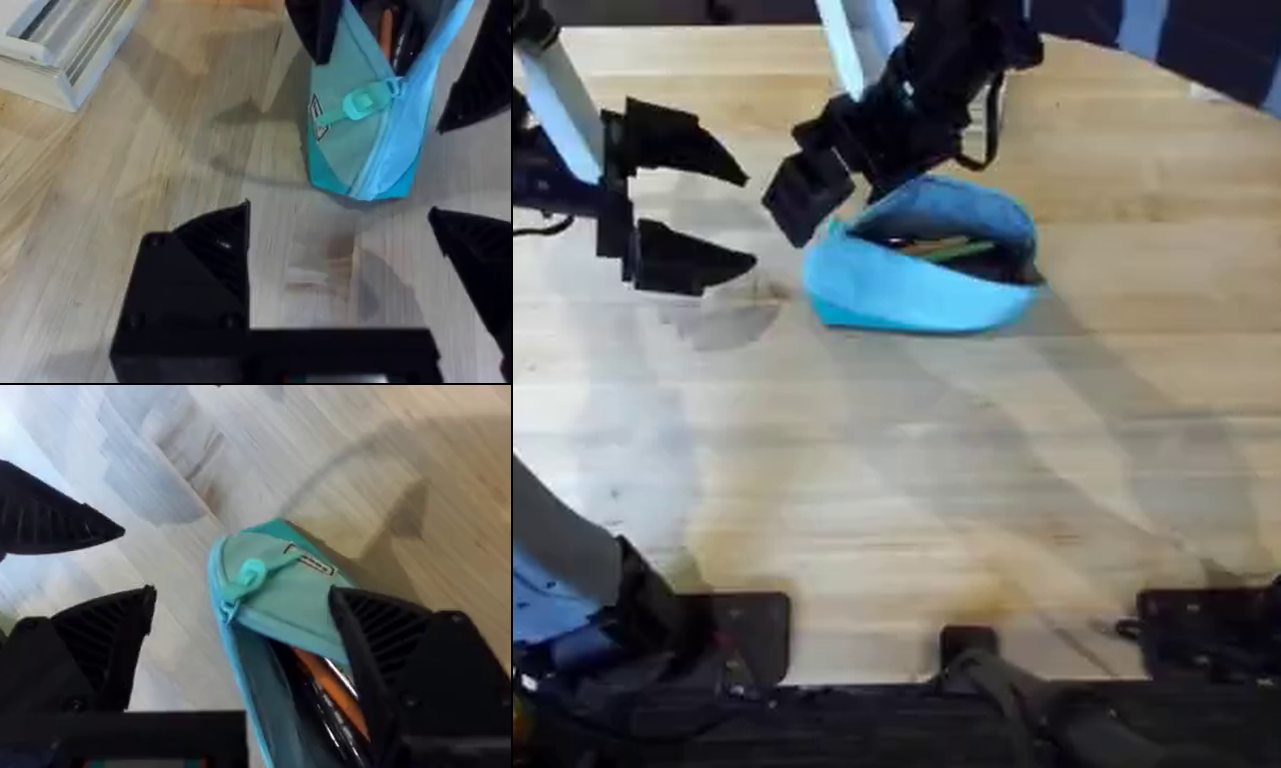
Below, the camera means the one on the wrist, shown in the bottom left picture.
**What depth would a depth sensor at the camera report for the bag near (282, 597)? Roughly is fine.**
0.22 metres

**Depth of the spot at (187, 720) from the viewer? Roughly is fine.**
0.10 metres

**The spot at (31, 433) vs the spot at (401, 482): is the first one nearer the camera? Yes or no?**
no

